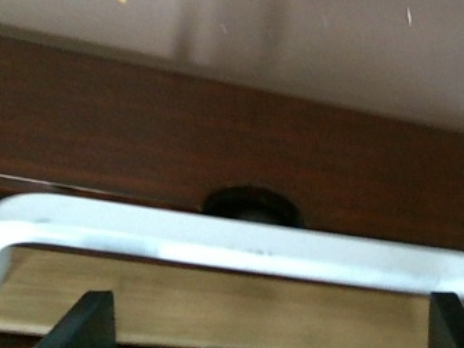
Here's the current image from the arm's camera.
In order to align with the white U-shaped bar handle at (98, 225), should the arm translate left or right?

It's left for the white U-shaped bar handle at (98, 225).

